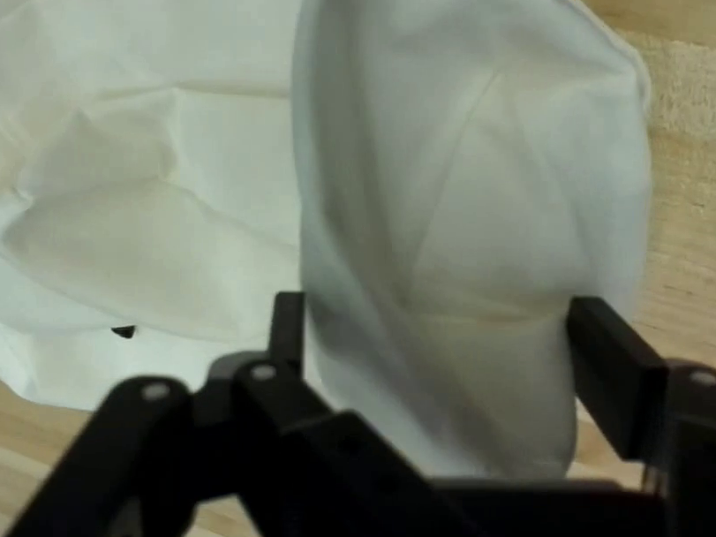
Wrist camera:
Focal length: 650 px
The surface at (76, 23) vs the surface at (477, 57), which is nearer the lens? Answer in a sentence. -> I'd say the surface at (477, 57).
Tell me the distance from the camera to the surface at (606, 120). Tell me briefly. -> About 17.2 cm.
what depth is the surface at (27, 490) at
Answer in a sentence. -> It's roughly 48.3 cm from the lens.
Distance of the surface at (425, 119) from the lens? Answer in a sentence. -> The surface at (425, 119) sits about 16.8 cm away.
